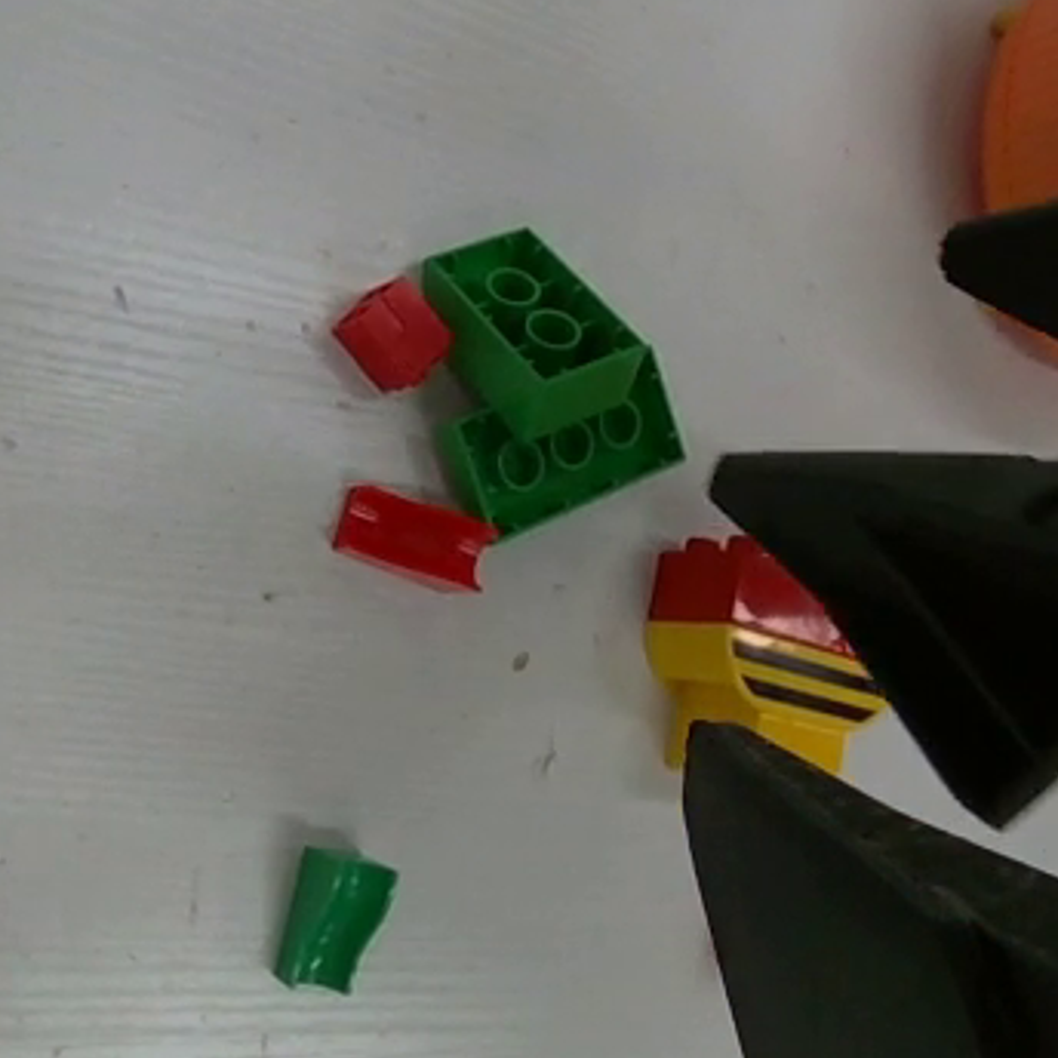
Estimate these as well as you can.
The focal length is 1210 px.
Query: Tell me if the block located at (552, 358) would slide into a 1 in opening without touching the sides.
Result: No.
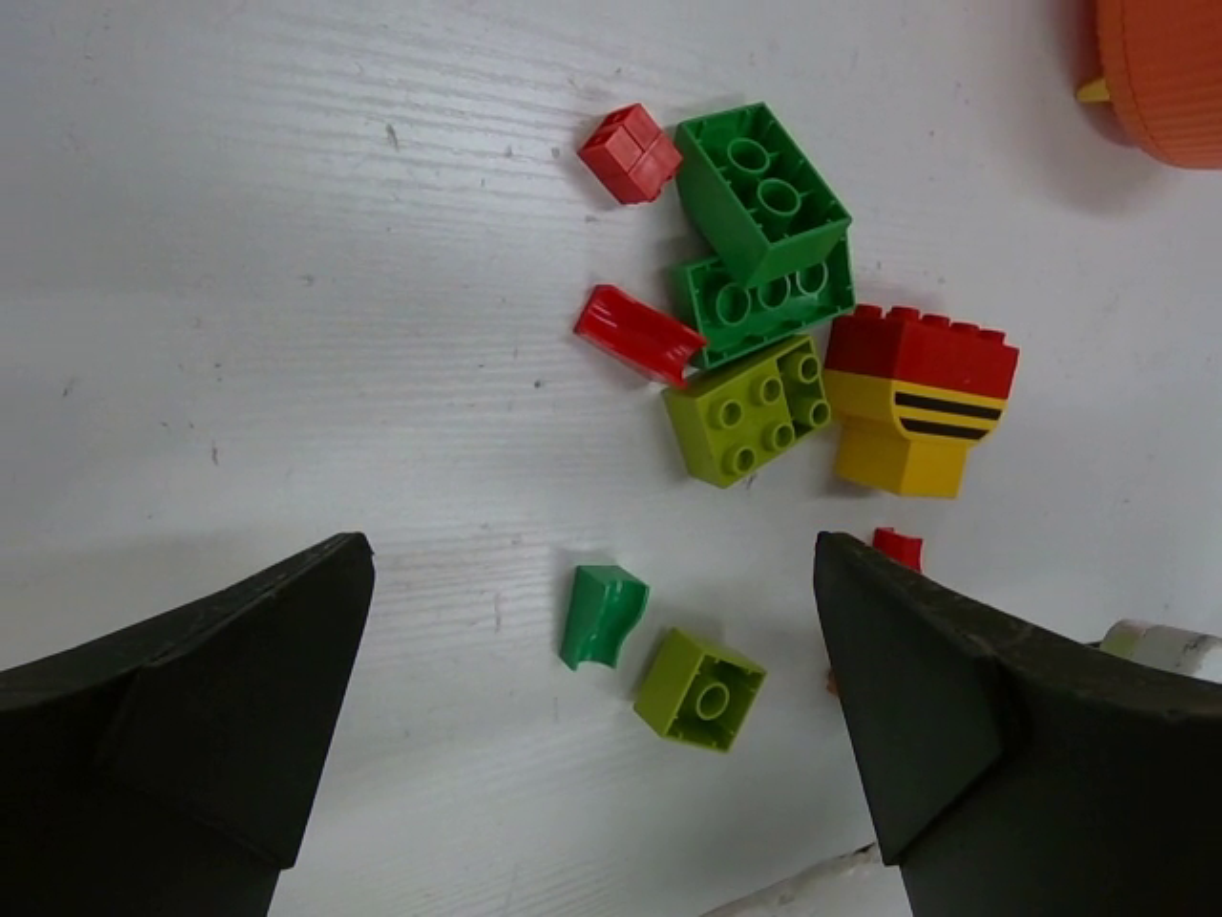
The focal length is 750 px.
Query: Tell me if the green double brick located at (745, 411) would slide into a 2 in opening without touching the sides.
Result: Yes.
